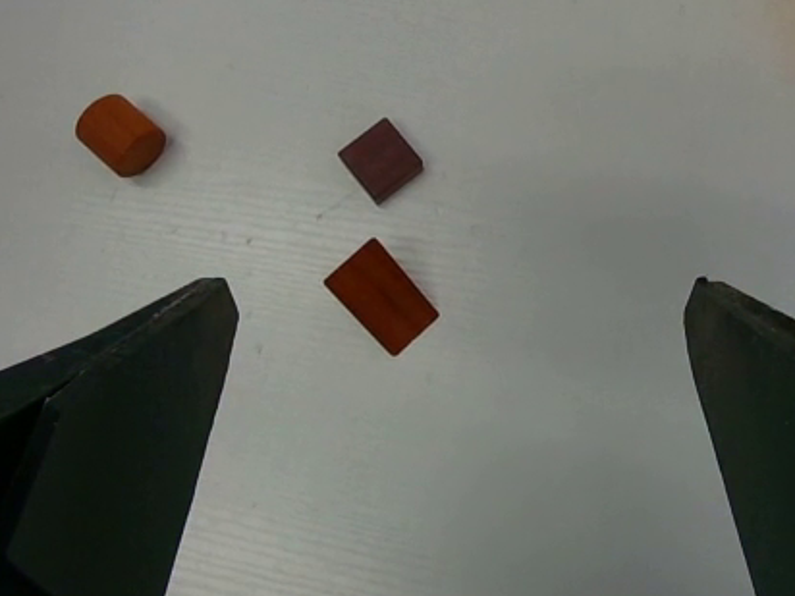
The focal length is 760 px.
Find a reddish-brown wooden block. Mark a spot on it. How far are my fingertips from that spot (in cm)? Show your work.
Where the fingertips would meet: pixel (454, 296), depth ≈ 14.9 cm
Reddish-brown wooden block: pixel (373, 288), depth ≈ 33.4 cm
Forward = object depth − fingertip depth = 33.4 − 14.9 = 18.5 cm
Right of the fingertips ≈ -3.5 cm
Down from the fingertips ≈ 2.2 cm
Total distance = √(forward² + right² + down²) = √(18.5² + (-3.5)² + 2.2²) = 19.0 cm
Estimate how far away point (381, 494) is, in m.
0.338
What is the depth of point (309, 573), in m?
0.330
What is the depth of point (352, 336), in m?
0.353
